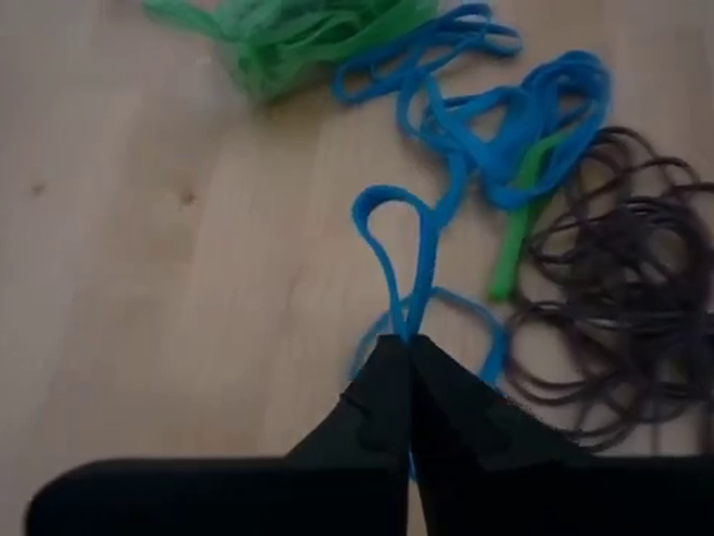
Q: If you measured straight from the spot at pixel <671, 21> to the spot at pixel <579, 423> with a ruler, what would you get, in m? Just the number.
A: 0.194
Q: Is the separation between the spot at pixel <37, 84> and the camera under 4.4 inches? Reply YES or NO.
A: NO
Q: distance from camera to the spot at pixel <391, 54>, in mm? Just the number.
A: 220
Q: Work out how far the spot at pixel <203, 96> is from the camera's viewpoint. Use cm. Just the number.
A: 22.8
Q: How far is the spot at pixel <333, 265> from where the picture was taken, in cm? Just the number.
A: 19.2
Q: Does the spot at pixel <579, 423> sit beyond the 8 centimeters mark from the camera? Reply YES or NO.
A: YES
